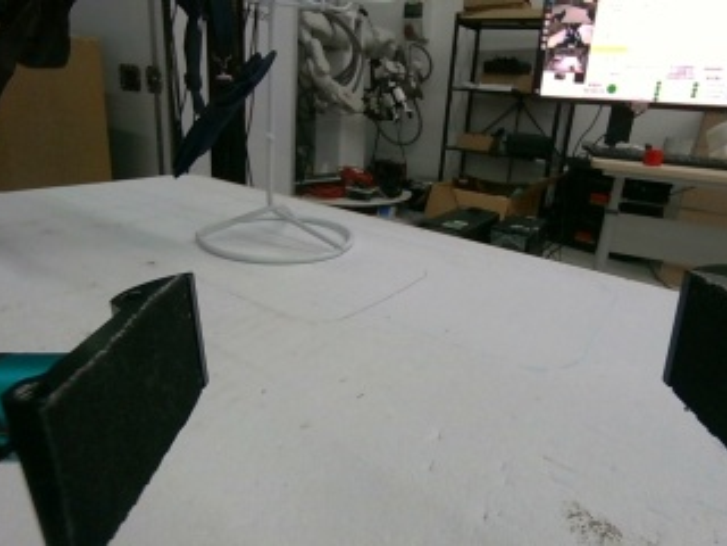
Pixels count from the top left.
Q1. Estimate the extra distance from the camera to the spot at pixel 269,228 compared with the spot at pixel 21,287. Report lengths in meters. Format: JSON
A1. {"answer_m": 0.166}

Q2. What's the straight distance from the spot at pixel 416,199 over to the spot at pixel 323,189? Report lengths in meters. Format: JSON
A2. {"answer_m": 0.654}

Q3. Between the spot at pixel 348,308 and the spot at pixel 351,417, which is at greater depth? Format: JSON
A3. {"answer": "spot at pixel 348,308"}

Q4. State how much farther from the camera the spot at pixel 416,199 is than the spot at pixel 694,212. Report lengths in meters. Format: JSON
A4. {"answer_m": 1.276}

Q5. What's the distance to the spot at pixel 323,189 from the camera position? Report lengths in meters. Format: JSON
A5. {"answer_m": 3.123}

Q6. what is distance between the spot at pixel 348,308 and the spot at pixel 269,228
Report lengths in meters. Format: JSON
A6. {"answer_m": 0.195}

